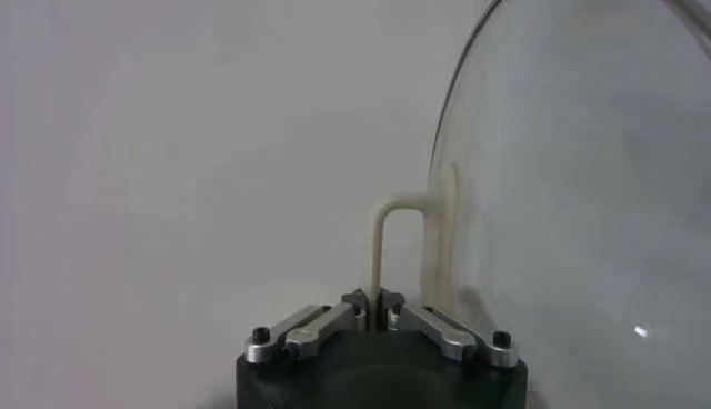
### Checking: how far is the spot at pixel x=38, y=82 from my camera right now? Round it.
45 cm.

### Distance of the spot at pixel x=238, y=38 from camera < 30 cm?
No.

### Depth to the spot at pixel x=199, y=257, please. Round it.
51 cm.

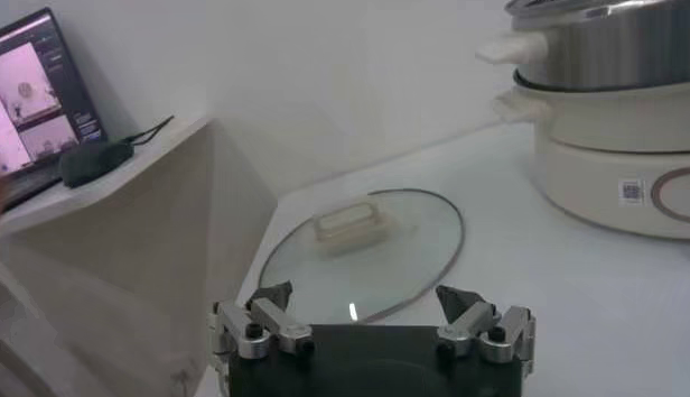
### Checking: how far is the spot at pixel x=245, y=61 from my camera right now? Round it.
67 cm.

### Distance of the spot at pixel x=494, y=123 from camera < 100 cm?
Yes.

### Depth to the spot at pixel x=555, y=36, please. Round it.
30 cm.

